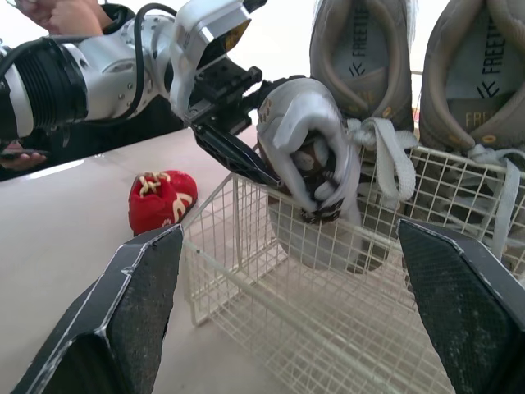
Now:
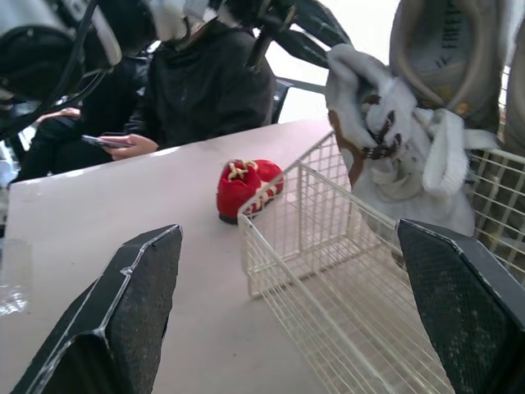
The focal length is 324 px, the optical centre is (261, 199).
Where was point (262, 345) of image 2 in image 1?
[220, 370]
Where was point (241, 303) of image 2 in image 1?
[186, 330]
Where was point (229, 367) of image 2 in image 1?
out of view
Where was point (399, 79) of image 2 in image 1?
[327, 85]
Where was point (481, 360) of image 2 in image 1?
on the gripper
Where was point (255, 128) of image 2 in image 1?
[155, 137]
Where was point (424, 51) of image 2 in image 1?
[347, 59]
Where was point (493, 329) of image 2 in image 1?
on the gripper
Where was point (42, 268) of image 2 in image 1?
out of view
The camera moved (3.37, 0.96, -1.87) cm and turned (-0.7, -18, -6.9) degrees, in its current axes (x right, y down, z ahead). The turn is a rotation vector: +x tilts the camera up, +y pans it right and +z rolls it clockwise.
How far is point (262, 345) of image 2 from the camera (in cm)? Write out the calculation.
In image 1: (220, 370)
Lens distortion: small
Without the rotation = (220, 370) rotated by (0.7, 18, 6.9) degrees = (302, 365)
Shift in x = 302 − 262 = 40 px
Pixels from centre = 302 − 261 = 41 px
Depth = (focal length × move right − pixels from centre × move ahead) ÷ shift = (324 × 3.37 − 41 × (-1.87)) ÷ 40 = (1091.88 − (-76.67)) ÷ 40 = 1168.55 ÷ 40 = 29.2 cm
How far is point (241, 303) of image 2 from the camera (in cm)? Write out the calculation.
In image 1: (186, 330)
Lens distortion: small
Without the rotation = (186, 330) rotated by (0.7, 18, 6.9) degrees = (275, 318)
Shift in x = 275 − 241 = 34 px
Pixels from centre = 275 − 261 = 14 px
Depth = (focal length × move right − pixels from centre × move ahead) ÷ shift = (324 × 3.37 − 14 × (-1.87)) ÷ 34 = (1091.88 − (-26.18)) ÷ 34 = 1118.06 ÷ 34 = 32.9 cm
